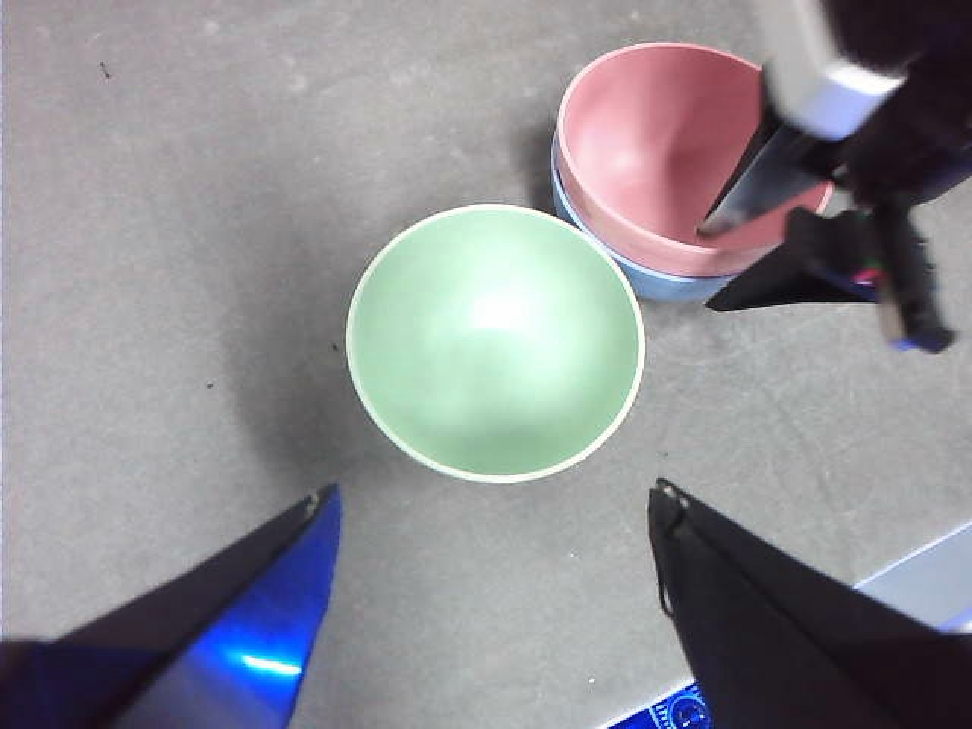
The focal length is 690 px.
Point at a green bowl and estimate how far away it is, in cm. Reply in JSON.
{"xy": [497, 334], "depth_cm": 42.0}
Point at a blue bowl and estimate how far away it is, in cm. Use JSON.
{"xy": [653, 284], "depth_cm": 37.8}
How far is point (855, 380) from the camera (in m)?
0.431
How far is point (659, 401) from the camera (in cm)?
42.0
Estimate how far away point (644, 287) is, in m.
0.385
